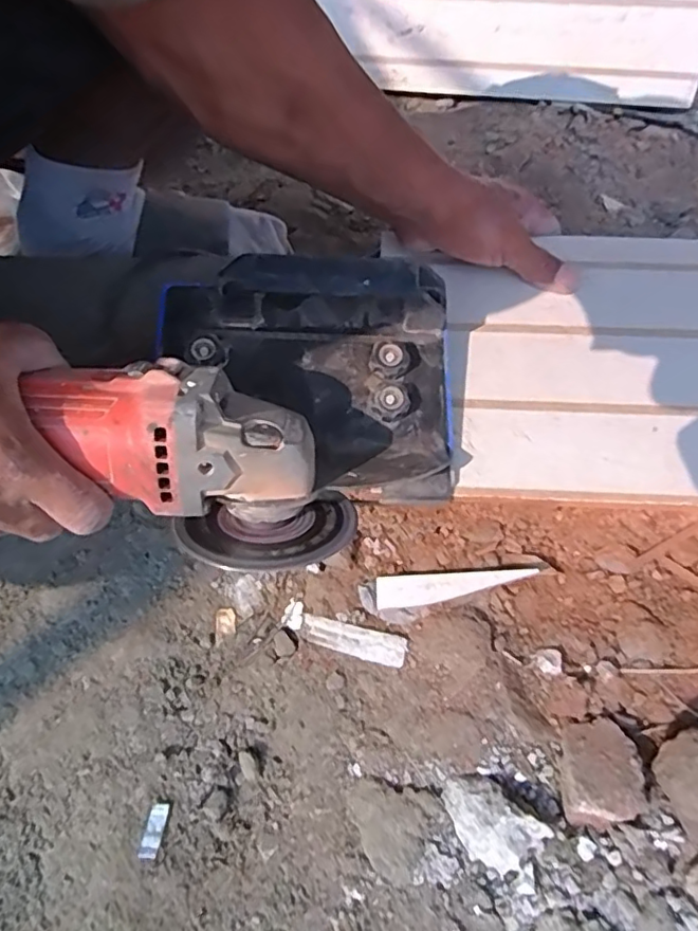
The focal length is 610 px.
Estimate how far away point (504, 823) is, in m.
0.34
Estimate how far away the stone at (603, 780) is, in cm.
36.9
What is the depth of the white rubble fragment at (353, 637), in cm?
42.8
